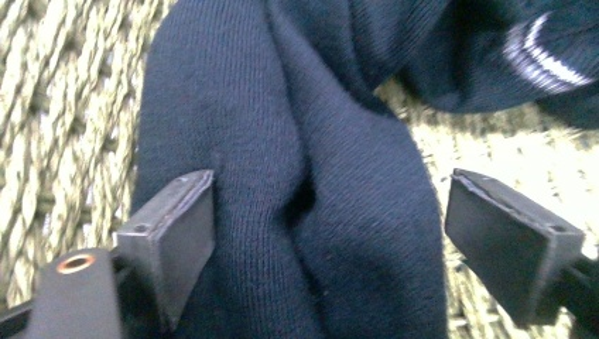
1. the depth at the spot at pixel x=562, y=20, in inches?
4.3 in or so.
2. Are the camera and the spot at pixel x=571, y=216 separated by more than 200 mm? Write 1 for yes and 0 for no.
0
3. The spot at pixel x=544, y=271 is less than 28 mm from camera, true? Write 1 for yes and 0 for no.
0
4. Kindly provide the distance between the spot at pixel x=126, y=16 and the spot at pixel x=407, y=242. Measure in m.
About 0.134 m apart.
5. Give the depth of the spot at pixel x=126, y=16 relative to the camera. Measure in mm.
I'd estimate 122 mm.
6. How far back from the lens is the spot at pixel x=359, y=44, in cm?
It's 11.5 cm away.
